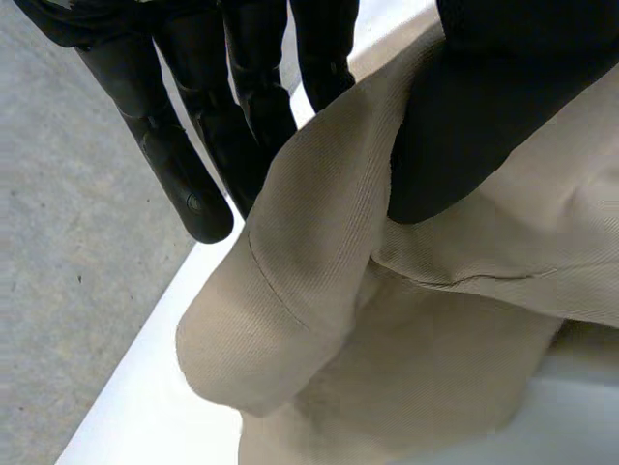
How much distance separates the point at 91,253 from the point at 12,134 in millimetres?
162

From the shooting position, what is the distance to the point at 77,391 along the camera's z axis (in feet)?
1.543

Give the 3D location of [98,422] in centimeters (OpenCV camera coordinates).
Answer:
(-23.9, 21.1, 42.4)

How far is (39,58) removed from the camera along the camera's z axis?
453mm

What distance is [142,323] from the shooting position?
0.514 metres

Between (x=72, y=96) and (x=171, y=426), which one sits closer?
(x=171, y=426)

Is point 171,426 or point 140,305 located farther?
point 140,305

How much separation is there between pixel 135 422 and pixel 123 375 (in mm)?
130

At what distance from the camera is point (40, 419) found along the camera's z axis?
0.449m

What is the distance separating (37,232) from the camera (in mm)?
450

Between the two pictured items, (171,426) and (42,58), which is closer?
(171,426)

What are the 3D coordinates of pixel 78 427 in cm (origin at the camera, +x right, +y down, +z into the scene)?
(-28.8, 23.9, 46.8)

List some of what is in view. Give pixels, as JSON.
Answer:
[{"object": "garment", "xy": [388, 340]}]

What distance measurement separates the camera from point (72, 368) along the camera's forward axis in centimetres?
46.7

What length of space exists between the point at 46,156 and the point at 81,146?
0.131 ft

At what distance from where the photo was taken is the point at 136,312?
0.510 m

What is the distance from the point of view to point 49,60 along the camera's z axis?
0.459 m

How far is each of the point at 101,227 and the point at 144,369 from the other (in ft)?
0.648
